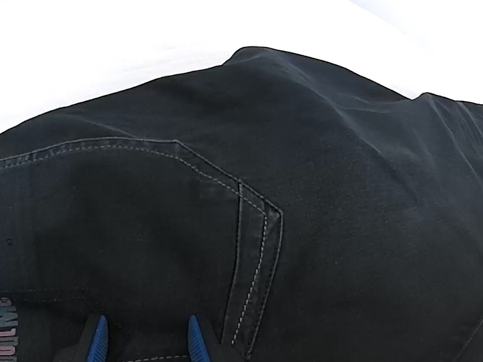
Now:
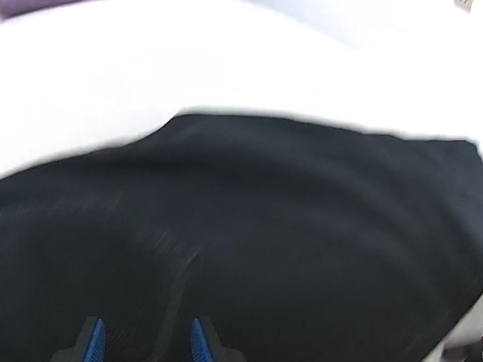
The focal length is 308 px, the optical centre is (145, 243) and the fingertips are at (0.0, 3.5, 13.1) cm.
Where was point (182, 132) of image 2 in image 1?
[250, 58]
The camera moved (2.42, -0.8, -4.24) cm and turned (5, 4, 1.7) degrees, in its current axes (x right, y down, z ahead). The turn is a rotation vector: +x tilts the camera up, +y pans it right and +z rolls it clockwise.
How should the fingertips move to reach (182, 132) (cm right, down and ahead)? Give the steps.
Match in image 1: (250, 58)
Lens distortion: too large to triangulate
Depth: about 24.0 cm
Right of the camera: about 3.1 cm
Down from the camera: about -9.1 cm
From the fingertips = (right, down, depth) - fingertips = (3.1, -9.1, 24.0) - (0.0, 3.5, 13.1) = (3.1, -12.6, 10.9) cm
Would closing now pinch that exact spot? no
